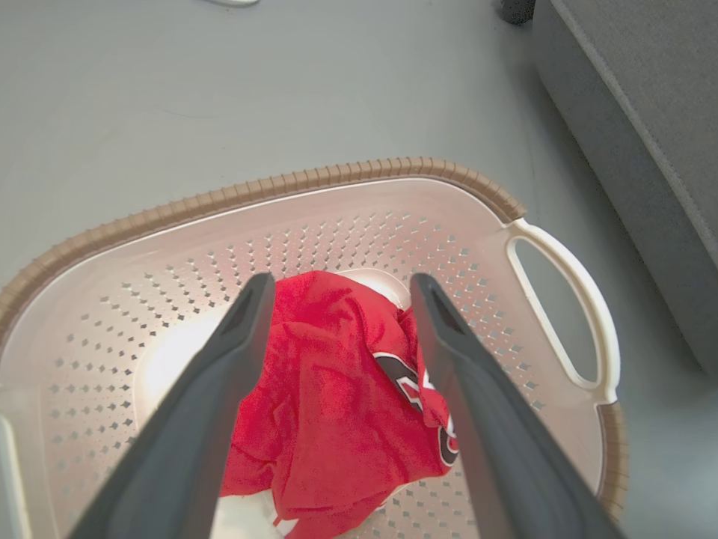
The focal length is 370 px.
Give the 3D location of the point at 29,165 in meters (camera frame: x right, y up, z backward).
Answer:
(-0.301, 0.094, -0.318)

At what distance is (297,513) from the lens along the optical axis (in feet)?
0.752

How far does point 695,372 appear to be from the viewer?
1.352 feet

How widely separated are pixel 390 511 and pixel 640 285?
0.389m

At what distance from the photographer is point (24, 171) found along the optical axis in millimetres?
316

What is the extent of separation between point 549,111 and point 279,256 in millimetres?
443

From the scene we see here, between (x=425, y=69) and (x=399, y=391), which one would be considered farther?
(x=425, y=69)

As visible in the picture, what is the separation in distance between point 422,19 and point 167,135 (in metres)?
0.377

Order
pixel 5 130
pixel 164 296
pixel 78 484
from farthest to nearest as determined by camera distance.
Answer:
1. pixel 5 130
2. pixel 164 296
3. pixel 78 484

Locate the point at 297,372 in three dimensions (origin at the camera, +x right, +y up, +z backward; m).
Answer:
(-0.040, -0.067, -0.241)

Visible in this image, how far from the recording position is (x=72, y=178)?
0.324 m

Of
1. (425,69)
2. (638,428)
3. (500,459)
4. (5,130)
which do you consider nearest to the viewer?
(500,459)

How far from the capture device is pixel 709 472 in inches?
14.95

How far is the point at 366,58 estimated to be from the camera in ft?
1.467

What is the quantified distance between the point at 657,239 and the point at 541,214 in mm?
116

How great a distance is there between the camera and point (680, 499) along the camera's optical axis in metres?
0.365

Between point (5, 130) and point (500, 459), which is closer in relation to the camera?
point (500, 459)

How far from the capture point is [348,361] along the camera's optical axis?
0.735 feet

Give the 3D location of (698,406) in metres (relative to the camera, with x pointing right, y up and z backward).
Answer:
(0.379, -0.153, -0.399)

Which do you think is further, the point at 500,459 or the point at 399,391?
the point at 399,391

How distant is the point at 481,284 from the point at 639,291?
0.301 metres

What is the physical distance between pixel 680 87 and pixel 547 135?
188mm

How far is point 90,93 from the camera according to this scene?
352mm
